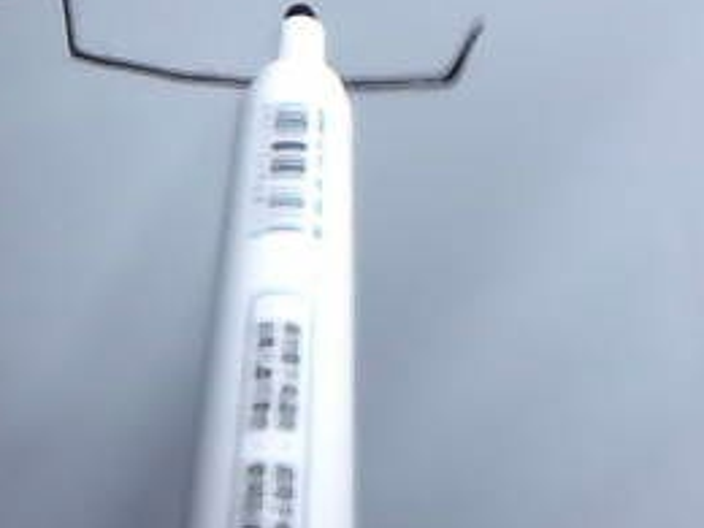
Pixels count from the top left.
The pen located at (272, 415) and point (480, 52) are 14.4 centimetres apart.
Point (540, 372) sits 27.9 centimetres from the camera.
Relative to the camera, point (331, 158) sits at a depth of 14.6 centimetres.
